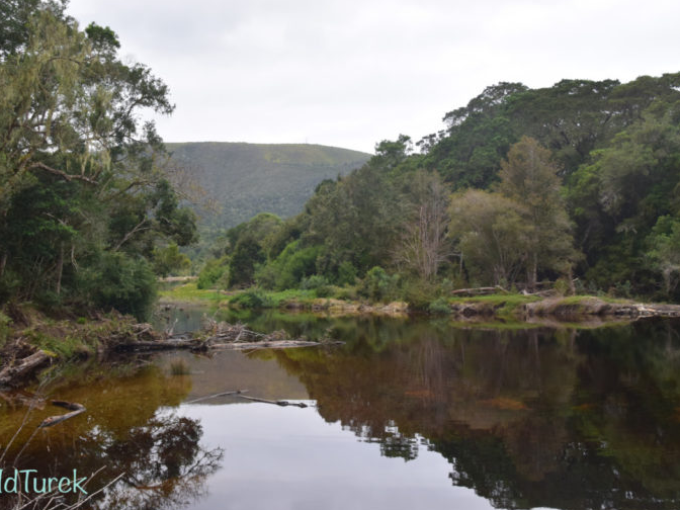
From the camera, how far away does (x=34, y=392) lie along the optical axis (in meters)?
11.0

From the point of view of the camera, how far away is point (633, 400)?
31.7 ft

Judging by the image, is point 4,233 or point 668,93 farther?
point 668,93

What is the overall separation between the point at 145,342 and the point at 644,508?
15683mm

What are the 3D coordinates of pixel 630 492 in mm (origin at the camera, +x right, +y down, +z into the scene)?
(3141, 2566, 5647)

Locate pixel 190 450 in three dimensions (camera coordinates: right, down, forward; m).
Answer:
(-2.14, 2.80, 7.24)

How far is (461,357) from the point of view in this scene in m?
15.2

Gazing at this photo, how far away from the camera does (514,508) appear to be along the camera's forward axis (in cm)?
549

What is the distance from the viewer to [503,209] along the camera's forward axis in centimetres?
3708

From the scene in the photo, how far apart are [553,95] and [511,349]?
145 feet

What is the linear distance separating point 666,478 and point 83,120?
1798cm

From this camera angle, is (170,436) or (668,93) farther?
(668,93)

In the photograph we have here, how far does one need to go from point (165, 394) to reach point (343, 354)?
6569mm

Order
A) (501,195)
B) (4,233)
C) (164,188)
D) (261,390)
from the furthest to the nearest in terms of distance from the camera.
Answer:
1. (501,195)
2. (164,188)
3. (4,233)
4. (261,390)

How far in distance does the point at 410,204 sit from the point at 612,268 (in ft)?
53.6

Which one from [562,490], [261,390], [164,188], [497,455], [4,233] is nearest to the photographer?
[562,490]

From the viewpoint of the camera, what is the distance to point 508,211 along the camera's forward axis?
36487mm

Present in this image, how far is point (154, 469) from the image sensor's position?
6433mm

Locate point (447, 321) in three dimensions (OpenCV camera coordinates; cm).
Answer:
(607, 375, 2917)

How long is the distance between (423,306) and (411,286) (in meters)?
1.78

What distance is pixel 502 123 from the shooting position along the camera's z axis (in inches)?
2166

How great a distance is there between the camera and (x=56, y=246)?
17.3 meters

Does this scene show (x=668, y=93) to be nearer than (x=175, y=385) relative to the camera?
No
